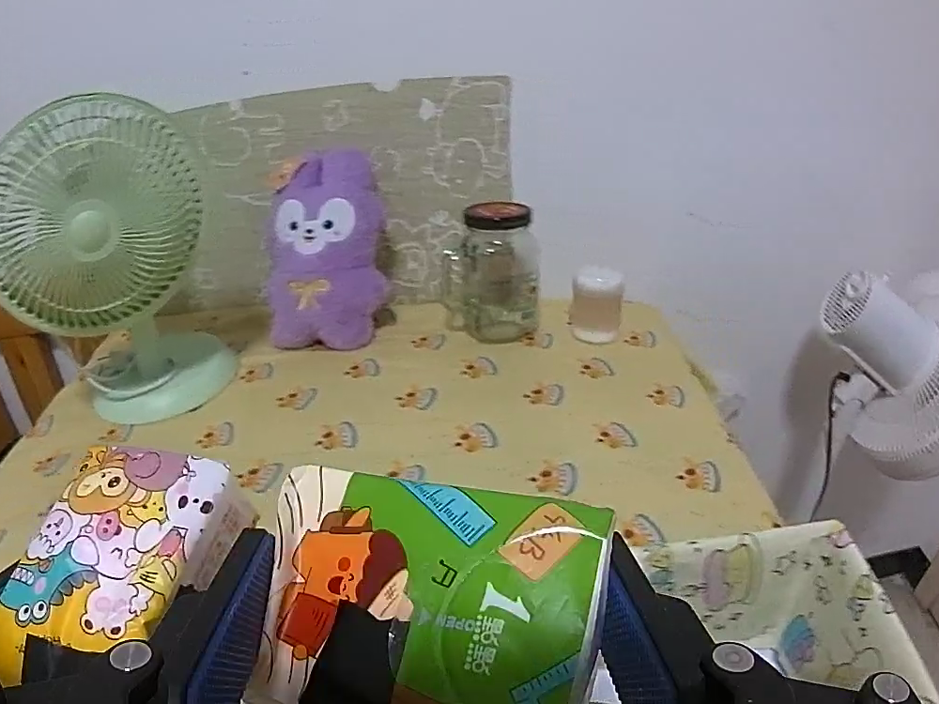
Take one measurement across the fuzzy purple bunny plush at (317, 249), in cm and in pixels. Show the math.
Physical size ≈ 12.0 cm
Edges: (269, 249), (377, 249)
Size in the image = 377 - 269 = 108 px
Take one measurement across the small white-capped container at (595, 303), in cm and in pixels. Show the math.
Physical size ≈ 8.2 cm
Edges: (592, 343), (600, 268)
Size in the image = √((600 - 592)² + (343 - 268)²) = 75 px
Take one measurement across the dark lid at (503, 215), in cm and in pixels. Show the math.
Physical size ≈ 6.9 cm
Edges: (463, 215), (531, 215)
Size in the image = 531 - 463 = 68 px
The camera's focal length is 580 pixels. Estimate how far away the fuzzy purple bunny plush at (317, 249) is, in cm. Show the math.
Distance from the camera = focal length × physical size / size in the image = 580 × 12.0 / 108 = 64.4 cm
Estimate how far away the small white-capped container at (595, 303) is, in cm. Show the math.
Distance from the camera = focal length × physical size / size in the image = 580 × 8.2 / 75 = 63.4 cm
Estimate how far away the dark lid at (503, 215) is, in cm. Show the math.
Distance from the camera = focal length × physical size / size in the image = 580 × 6.9 / 68 = 58.9 cm
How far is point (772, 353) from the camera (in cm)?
73.8
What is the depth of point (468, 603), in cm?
9.3
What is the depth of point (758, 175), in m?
0.609
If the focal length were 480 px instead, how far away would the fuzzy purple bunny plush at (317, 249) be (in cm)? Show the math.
Distance from the camera = focal length × physical size / size in the image = 480 × 12.0 / 108 = 53.3 cm
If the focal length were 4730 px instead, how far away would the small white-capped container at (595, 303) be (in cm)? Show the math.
Distance from the camera = focal length × physical size / size in the image = 4730 × 8.2 / 75 = 517.1 cm
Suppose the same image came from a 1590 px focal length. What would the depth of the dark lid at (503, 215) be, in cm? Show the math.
Distance from the camera = focal length × physical size / size in the image = 1590 × 6.9 / 68 = 161.3 cm
